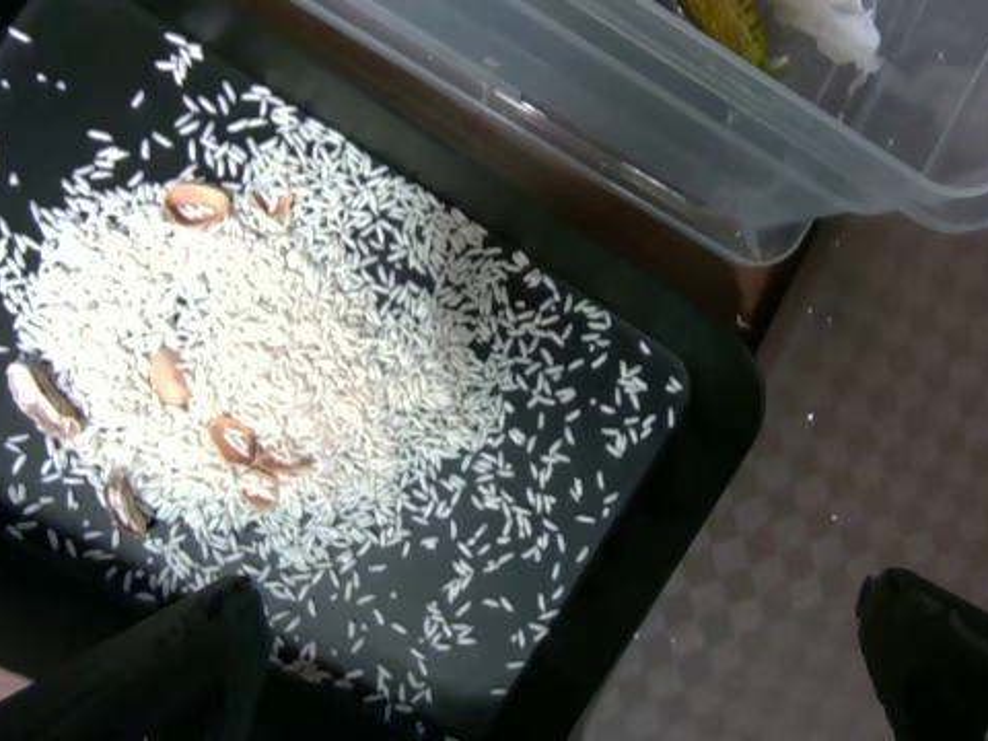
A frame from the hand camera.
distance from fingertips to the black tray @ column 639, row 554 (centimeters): 14.4
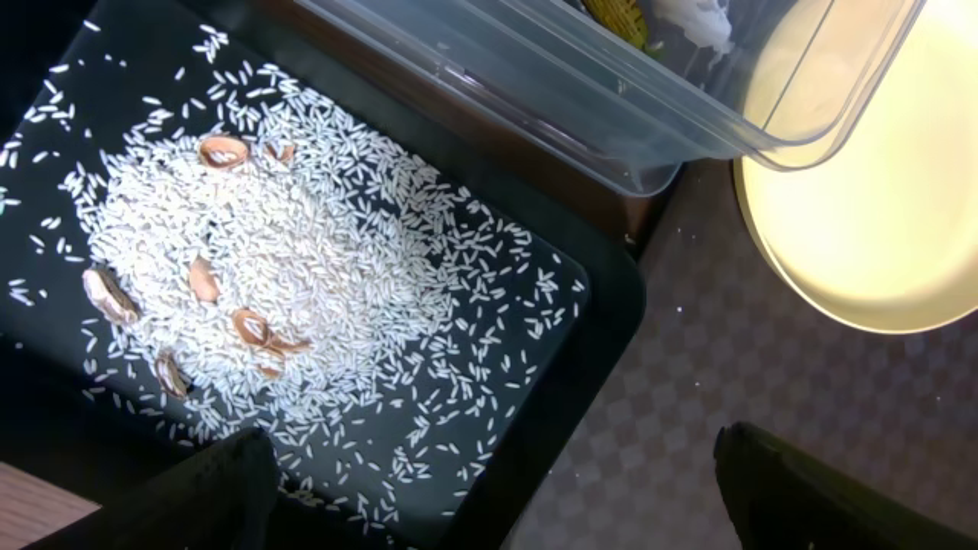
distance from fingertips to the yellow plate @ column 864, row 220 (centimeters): 26.8
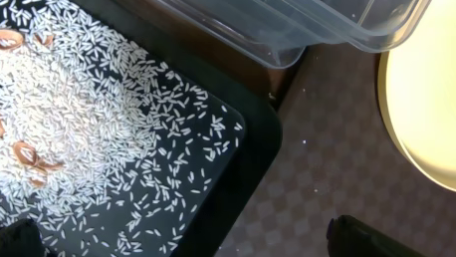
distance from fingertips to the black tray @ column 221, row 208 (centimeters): 14.6
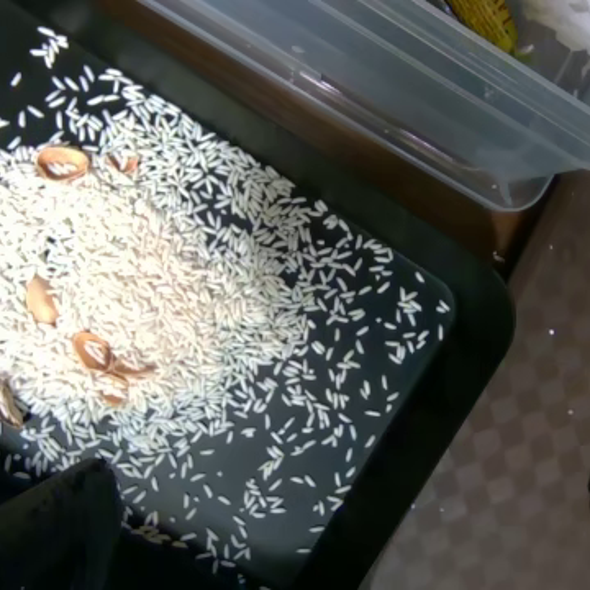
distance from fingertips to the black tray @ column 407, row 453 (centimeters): 14.5
